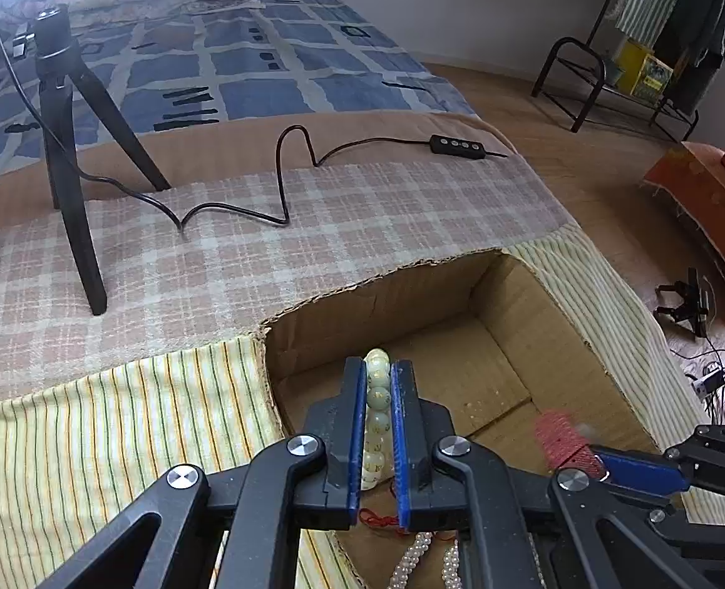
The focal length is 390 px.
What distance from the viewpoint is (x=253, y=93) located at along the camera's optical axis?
0.46m

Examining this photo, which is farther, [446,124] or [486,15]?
[486,15]

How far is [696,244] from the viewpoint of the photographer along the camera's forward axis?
3.699ft

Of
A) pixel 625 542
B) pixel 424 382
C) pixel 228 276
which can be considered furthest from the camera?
pixel 228 276

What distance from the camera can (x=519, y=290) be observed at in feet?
0.77

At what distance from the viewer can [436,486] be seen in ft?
0.23

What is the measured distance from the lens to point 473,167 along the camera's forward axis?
1.321 ft

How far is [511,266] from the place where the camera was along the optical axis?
0.774 feet

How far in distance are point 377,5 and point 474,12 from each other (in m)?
0.47

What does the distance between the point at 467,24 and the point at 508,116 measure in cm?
52.2

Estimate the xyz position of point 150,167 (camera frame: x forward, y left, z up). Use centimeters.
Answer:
(27.7, 17.9, 10.4)

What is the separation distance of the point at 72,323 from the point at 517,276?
1.000 feet

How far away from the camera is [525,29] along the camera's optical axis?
4.734 ft

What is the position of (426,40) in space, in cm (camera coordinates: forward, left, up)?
(140.4, -27.4, 110.5)

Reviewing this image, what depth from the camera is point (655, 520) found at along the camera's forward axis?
96mm

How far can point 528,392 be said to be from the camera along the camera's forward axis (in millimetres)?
242

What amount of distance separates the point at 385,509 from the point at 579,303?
0.24m

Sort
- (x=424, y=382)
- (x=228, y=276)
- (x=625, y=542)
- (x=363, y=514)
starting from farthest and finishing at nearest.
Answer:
(x=228, y=276) > (x=424, y=382) > (x=363, y=514) > (x=625, y=542)

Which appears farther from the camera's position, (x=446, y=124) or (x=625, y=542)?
(x=446, y=124)

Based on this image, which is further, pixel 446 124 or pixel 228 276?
pixel 446 124

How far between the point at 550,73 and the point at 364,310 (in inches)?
82.44

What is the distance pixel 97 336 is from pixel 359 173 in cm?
26.9

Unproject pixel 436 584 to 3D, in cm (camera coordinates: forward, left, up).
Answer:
(16.1, -3.8, -15.7)
